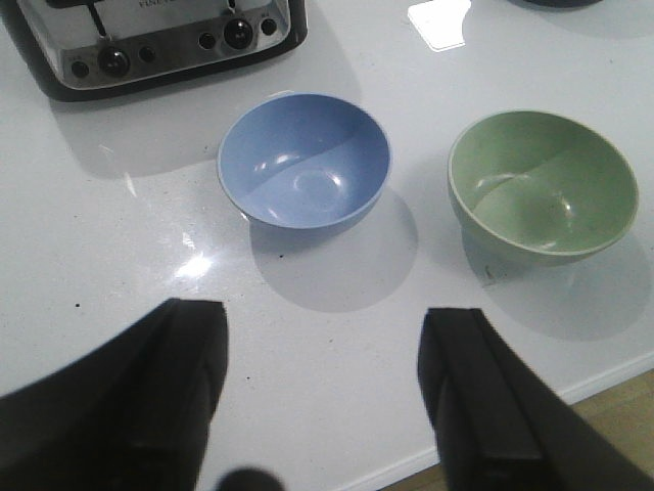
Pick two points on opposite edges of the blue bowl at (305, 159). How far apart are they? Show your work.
Actual size ≈ 13.1 cm
Edges: (218, 161), (389, 161)
Apparent size = 389 - 218 = 171 px
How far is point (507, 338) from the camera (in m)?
0.362
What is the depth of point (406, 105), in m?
0.487
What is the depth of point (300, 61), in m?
0.524
